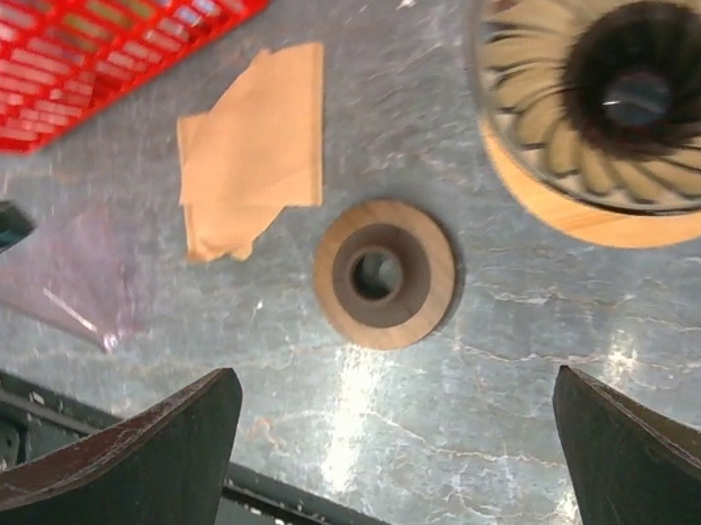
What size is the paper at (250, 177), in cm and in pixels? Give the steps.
Actual size ≈ 13.7 cm
Endpoints: (250, 64), (250, 253)
Apparent size = 253 − 64 = 189 px
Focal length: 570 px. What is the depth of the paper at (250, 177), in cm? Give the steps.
Depth = focal length × actual size ÷ apparent size = 570 × 13.7 ÷ 189 = 41.3 cm
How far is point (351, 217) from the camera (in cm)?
38.2
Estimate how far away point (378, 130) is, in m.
0.386
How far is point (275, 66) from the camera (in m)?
0.403
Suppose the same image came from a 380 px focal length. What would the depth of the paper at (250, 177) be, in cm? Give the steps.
Depth = focal length × actual size ÷ apparent size = 380 × 13.7 ÷ 189 = 27.5 cm
